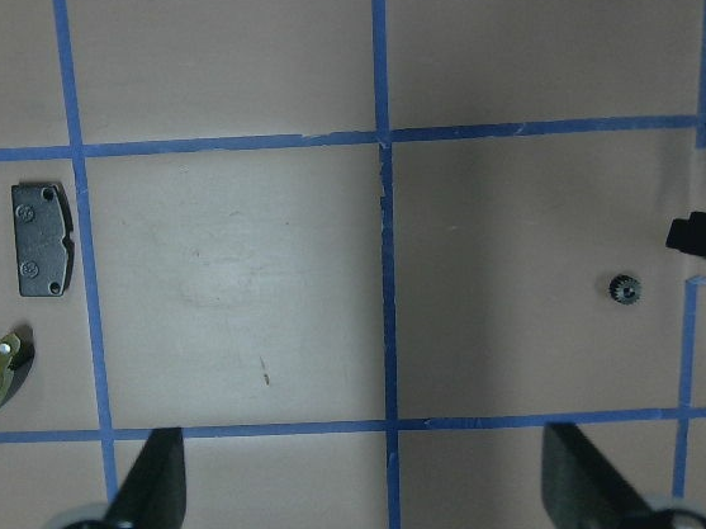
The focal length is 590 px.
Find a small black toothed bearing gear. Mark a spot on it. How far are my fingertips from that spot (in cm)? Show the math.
Where the fingertips would meet: pixel (359, 437), depth ≈ 16.0 cm
Small black toothed bearing gear: pixel (624, 288), depth ≈ 46.5 cm
Ahead = object depth − fingertip depth = 46.5 − 16.0 = 30.5 cm
Right of the fingertips ≈ 23.3 cm
Down from the fingertips ≈ -0.9 cm
Distance = √(ahead² + right² + down²) = √(30.5² + 23.3² + (-0.9)²) = 38.4 cm
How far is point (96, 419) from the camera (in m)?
0.49
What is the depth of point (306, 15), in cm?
43.9
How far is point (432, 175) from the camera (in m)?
0.46
